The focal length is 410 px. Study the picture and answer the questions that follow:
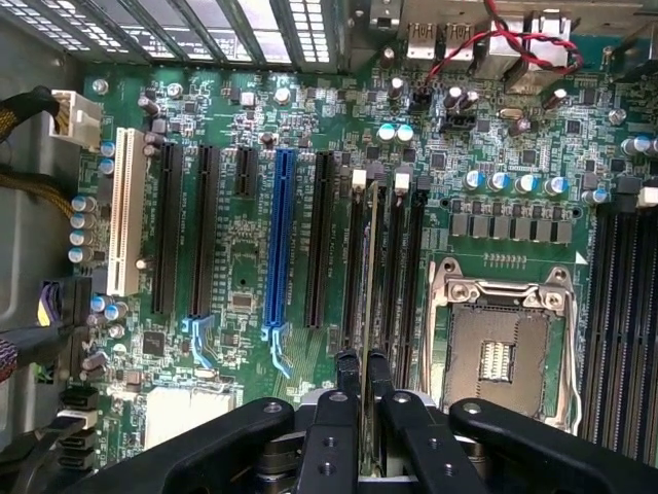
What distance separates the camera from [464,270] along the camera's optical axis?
209mm

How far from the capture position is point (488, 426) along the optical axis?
0.311 feet

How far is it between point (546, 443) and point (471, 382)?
12.7 cm

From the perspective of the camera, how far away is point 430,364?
8.16 inches

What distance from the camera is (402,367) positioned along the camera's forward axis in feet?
0.686

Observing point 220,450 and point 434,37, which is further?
point 434,37

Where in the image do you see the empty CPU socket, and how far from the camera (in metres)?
(498,356), 0.207 metres

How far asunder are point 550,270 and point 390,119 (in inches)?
4.45

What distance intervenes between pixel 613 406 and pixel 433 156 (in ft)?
0.512

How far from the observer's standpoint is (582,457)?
81 mm

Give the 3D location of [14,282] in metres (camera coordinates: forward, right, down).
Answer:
(0.195, -0.153, 0.015)

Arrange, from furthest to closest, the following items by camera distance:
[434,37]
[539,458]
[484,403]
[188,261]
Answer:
[188,261] > [434,37] > [484,403] > [539,458]

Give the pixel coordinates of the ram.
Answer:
(368, 256)

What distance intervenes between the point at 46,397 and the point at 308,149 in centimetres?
19.6

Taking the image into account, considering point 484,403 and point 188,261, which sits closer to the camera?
point 484,403

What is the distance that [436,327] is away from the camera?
0.688 ft

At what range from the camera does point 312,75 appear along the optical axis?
0.212 metres

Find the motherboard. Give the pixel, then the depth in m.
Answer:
(236, 237), 0.217 m

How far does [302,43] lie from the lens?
0.593ft

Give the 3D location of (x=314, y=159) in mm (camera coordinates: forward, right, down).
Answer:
(213, -7, -49)
